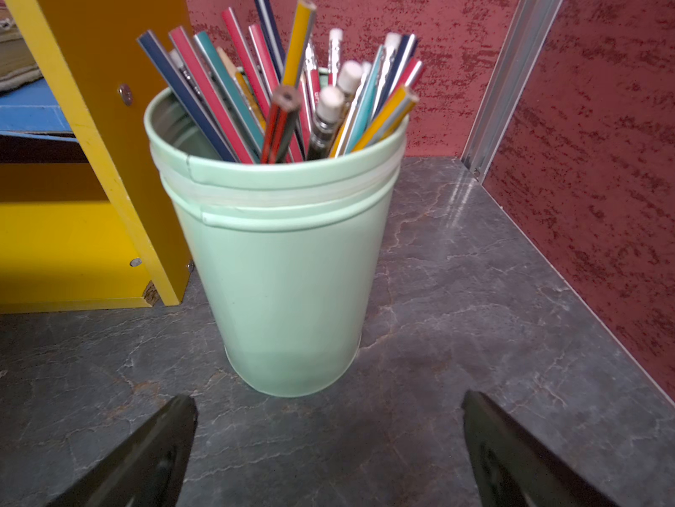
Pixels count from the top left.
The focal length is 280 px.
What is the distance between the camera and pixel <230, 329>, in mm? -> 146 millimetres
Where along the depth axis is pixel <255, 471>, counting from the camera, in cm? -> 15.9 centimetres
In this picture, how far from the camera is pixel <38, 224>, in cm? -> 25.9 centimetres
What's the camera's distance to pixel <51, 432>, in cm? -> 16.0 centimetres
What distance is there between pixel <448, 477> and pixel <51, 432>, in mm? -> 232 millimetres
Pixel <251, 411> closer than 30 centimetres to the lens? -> yes
